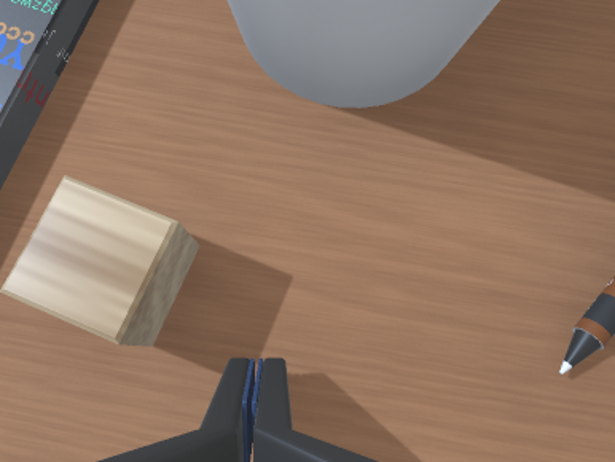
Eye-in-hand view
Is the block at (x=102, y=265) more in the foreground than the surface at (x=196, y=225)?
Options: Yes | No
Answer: Yes
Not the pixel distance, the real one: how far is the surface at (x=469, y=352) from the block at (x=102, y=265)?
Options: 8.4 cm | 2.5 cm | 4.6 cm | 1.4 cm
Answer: 8.4 cm
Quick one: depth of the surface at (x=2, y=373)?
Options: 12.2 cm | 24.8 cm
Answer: 12.2 cm
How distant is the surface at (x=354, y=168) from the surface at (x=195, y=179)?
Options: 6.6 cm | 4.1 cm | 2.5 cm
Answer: 4.1 cm
